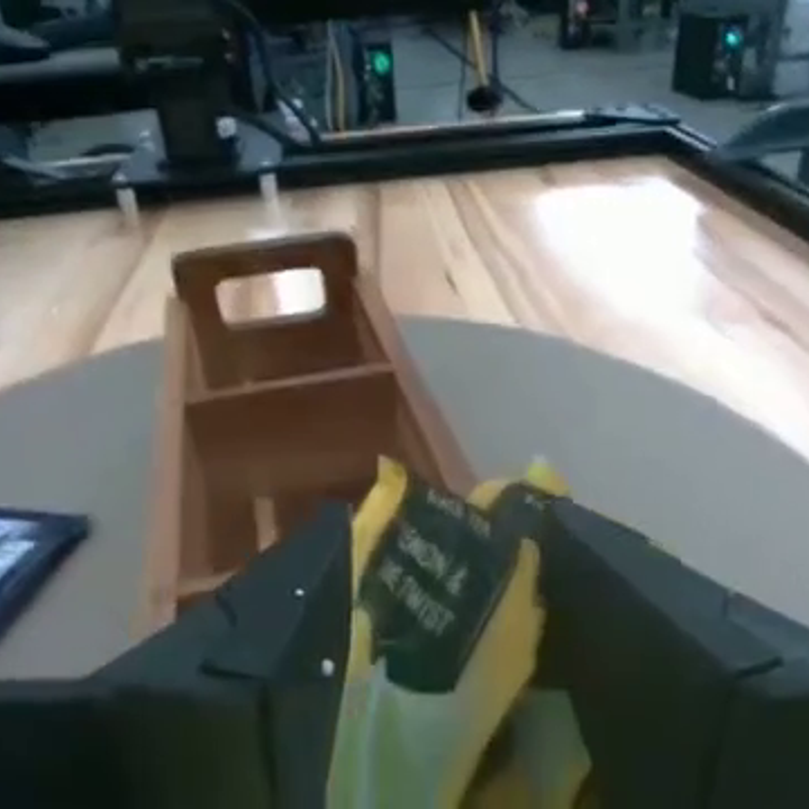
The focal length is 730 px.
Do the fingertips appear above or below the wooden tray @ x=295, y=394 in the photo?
below
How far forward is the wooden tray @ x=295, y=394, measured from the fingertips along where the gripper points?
~0.104 metres
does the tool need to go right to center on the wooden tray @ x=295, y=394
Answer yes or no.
no
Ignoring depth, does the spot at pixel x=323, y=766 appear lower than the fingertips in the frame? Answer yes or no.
yes
